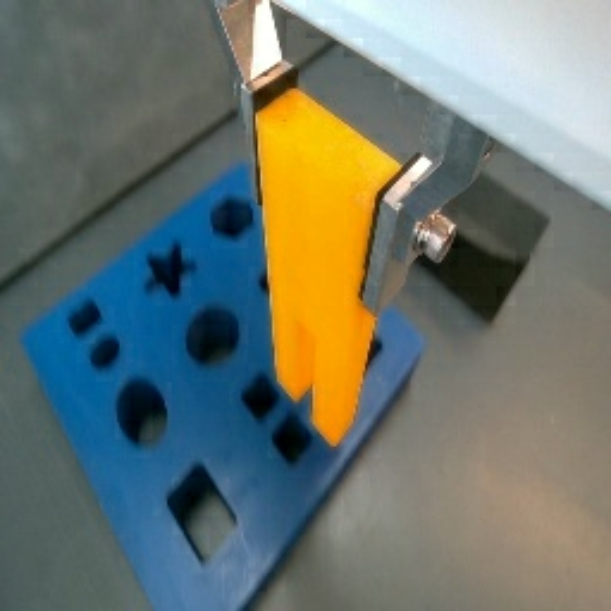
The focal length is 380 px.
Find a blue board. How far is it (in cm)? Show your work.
Location: (158, 373)
Opposite edges: (94, 279), (318, 503)
Span in the image = √((318 - 94)² + (503 - 279)²) = 317 px
Physical span ≈ 23.0 cm
Distance = focal length · physical span / span in the image = 380 · 23.0 / 317 = 27.6 cm
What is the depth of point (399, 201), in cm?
10.4
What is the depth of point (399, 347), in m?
0.293
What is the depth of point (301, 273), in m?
0.155
